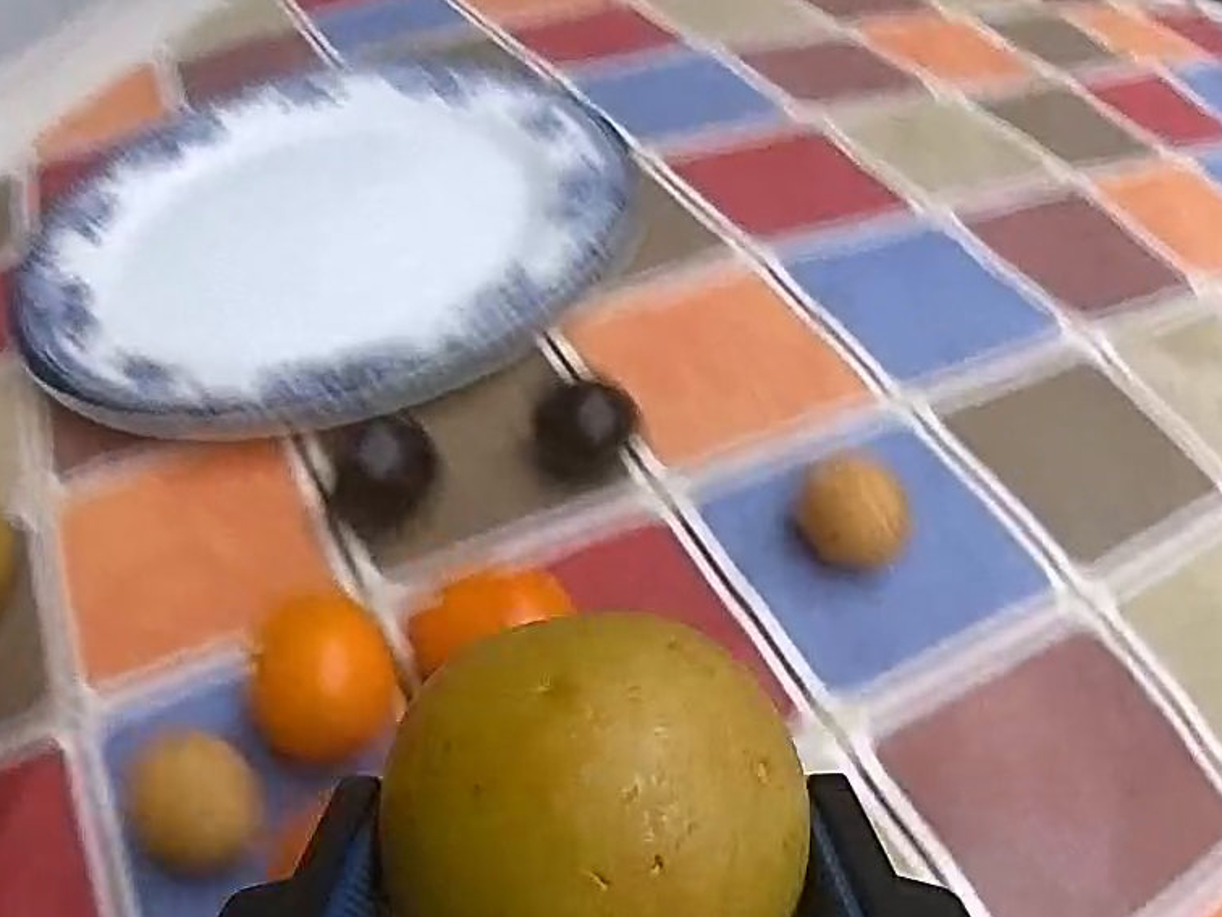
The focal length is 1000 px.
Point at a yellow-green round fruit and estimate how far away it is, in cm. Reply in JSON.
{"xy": [590, 793], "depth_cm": 9.0}
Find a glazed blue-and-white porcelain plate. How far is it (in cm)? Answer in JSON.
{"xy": [330, 246], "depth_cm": 31.5}
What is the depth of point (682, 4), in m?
0.451
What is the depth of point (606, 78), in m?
0.395
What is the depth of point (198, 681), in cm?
21.6
